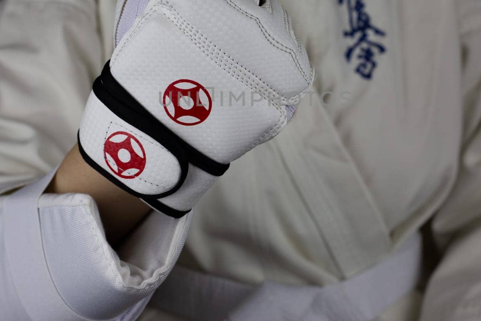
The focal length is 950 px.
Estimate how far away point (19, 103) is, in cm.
71.1
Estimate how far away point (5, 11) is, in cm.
74.8
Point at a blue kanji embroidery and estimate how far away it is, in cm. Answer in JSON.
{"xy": [361, 27], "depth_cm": 79.4}
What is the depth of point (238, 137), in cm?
57.3
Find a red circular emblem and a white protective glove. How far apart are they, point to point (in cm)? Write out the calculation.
Red circular emblem: pixel (186, 102), depth ≈ 55.7 cm
White protective glove: pixel (191, 76), depth ≈ 54.9 cm
Gap in the image plane ≈ 1.5 cm
Depth gap = 55.7 - 54.9 = 0.8 cm
Total distance = sqrt(gap in the image plane^2 + depth gap^2) = sqrt(1.5^2 + 0.8^2) = 1.7 cm
